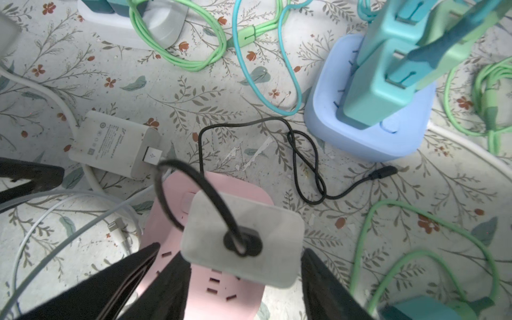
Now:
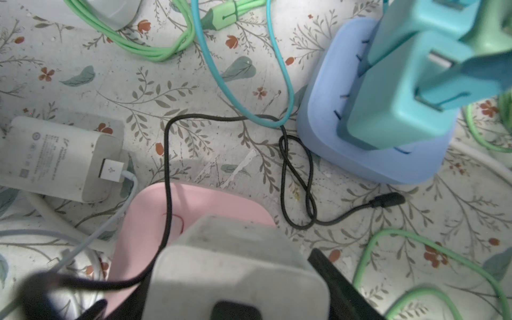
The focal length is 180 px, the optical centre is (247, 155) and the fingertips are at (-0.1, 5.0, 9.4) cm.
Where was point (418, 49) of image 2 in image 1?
[386, 50]
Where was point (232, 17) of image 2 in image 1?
[251, 37]
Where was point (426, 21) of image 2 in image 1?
[390, 32]
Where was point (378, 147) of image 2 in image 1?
[368, 125]
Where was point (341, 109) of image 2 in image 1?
[338, 100]
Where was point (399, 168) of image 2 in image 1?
[388, 143]
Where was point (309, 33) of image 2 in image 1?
[312, 48]
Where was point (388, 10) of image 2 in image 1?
[370, 28]
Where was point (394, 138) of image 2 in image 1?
[376, 113]
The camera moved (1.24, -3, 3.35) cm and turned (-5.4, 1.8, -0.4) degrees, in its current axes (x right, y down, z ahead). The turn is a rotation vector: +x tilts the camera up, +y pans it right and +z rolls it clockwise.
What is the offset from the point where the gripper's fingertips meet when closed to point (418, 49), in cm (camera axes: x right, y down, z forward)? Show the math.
In image 1: (386, 50)
Lens distortion: small
With the camera's turn undone = (386, 50) rotated by (5.4, -1.8, 0.4) degrees = (386, 30)
Parallax in x = 386 - 418 = -32 px
Pixels from centre = 386 - 247 = 139 px
Depth = (focal length × move right - pixels from centre × move ahead) / parallax = (180 × 1.24 - 139 × 3.35) / (-32) = (223.2 - 465.65) / (-32) = -242.45 / (-32) = 7.6 cm
Right of the camera ≈ 7.3 cm
Down from the camera ≈ -4.2 cm
From the fingertips = (right, down, depth) - fingertips = (7.3, -4.2, 7.6) - (-0.1, 5.0, 9.4) = (7.4, -9.2, -1.8) cm
Would the fingertips close on that exact spot? no
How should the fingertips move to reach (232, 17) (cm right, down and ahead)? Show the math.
In image 1: (251, 37)
Lens distortion: small
With the camera's turn undone = (251, 37) rotated by (5.4, -1.8, 0.4) degrees = (246, 11)
Parallax in x = 246 - 232 = 14 px
Pixels from centre = 246 - 247 = -1 px
Depth = (focal length × move right - pixels from centre × move ahead) / parallax = (180 × 1.24 - (-1) × 3.35) / 14 = (223.2 - (-3.35)) / 14 = 226.55 / 14 = 16.2 cm
Right of the camera ≈ -1.4 cm
Down from the camera ≈ -11.8 cm
From the fingertips = (right, down, depth) - fingertips = (-1.4, -11.8, 16.2) - (-0.1, 5.0, 9.4) = (-1.3, -16.8, 6.8) cm
Would the fingertips close on that exact spot? no
